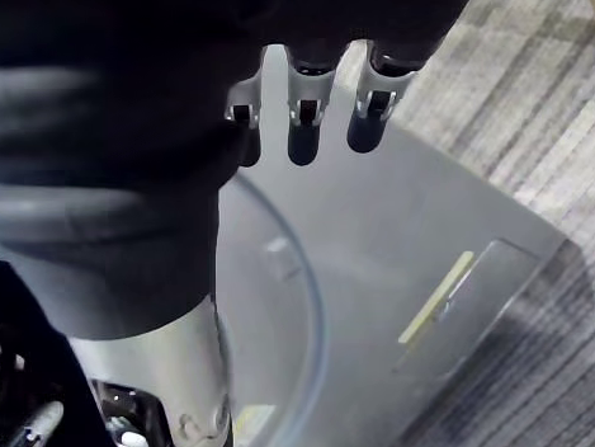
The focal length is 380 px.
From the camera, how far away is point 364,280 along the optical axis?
276mm

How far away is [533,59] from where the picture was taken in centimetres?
48.3

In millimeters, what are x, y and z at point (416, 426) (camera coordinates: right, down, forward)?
(142, 243, 463)

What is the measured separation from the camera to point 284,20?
0.193 feet

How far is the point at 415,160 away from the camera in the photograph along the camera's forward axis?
0.260 meters

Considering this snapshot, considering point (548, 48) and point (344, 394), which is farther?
point (548, 48)

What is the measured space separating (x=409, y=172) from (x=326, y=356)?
0.476ft

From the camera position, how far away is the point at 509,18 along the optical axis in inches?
20.47

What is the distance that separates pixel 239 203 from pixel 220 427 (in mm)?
139

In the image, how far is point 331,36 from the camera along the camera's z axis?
68 mm

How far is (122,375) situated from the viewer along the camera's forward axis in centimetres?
6.7

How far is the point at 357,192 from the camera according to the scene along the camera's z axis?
24.5cm

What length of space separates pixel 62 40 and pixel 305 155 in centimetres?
14.2

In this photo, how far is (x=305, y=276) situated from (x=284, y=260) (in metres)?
0.020

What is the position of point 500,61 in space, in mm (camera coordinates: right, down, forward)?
(248, -198, 513)

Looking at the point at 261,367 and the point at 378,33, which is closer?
the point at 378,33

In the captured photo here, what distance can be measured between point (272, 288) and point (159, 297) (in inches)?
7.01

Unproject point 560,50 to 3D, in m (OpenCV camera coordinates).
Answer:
(0.287, -0.190, 0.465)

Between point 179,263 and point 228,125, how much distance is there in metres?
0.026

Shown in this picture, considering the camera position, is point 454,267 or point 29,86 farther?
point 454,267

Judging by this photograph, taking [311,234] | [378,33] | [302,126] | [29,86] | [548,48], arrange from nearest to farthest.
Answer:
[29,86] → [378,33] → [302,126] → [311,234] → [548,48]

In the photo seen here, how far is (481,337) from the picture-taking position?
1.349ft

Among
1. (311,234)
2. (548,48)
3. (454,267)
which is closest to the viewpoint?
(311,234)
